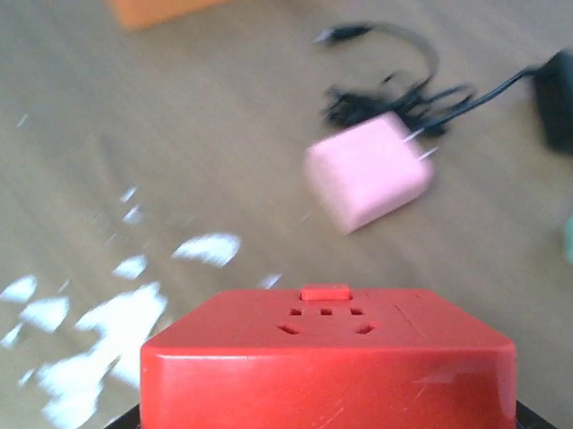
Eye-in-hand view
(1) Scanning this photo from top to bottom, which do you reach first, the pink plug or the red cube socket adapter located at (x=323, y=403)? Answer in JSON.
Solution: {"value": "the pink plug"}
(2) If the camera focused exactly on the pink plug, would the red cube socket adapter be blurred because it lies in front of the focus or behind the focus? Answer in JSON.
Solution: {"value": "in front of the focus"}
(3) Suppose the red cube socket adapter and the pink plug were shifted, keeping their distances from the camera, so it looked straight through both. Which would be in front, the red cube socket adapter or the pink plug? Answer in JSON.
Solution: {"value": "the red cube socket adapter"}
